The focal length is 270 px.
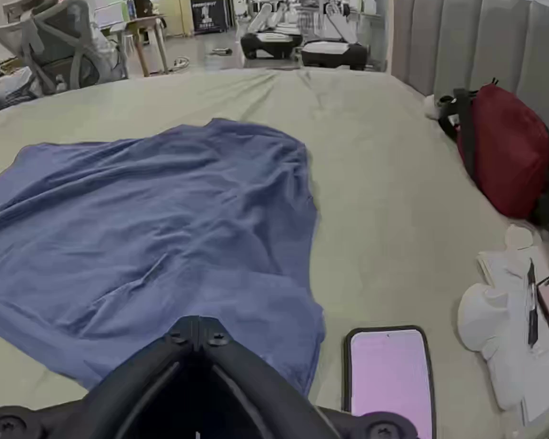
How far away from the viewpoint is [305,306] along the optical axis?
0.233 m

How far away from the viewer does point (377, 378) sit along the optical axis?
19.1 centimetres

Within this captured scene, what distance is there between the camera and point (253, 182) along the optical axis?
1.175 ft

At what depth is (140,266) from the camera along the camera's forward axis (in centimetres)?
24.6

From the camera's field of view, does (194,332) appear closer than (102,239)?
Yes

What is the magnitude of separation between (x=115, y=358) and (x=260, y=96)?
2.157 ft

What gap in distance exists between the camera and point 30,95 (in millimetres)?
854

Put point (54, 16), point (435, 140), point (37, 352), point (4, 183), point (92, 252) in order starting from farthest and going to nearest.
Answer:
point (54, 16) → point (435, 140) → point (4, 183) → point (92, 252) → point (37, 352)

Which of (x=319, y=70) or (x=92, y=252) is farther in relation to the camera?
(x=319, y=70)

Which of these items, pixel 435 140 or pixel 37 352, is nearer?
pixel 37 352

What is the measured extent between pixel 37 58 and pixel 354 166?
1.389 metres

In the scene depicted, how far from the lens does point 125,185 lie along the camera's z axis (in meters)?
0.339

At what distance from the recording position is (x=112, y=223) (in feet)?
0.942

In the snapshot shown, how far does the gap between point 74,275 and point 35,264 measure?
0.201 ft

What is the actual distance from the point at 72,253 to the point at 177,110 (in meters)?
0.455

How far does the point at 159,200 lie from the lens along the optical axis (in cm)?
32.0

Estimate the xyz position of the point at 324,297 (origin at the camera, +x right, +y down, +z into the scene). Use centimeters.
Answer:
(5.0, 7.3, 25.3)

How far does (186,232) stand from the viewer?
0.281 meters

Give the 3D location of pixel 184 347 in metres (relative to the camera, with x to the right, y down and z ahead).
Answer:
(-0.028, 0.044, 0.083)

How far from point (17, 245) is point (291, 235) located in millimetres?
350

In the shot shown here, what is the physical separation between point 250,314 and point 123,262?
0.475 ft

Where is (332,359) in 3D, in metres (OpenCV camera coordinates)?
(0.053, 0.115, 0.208)

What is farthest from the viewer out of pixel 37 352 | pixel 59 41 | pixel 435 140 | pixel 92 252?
pixel 59 41
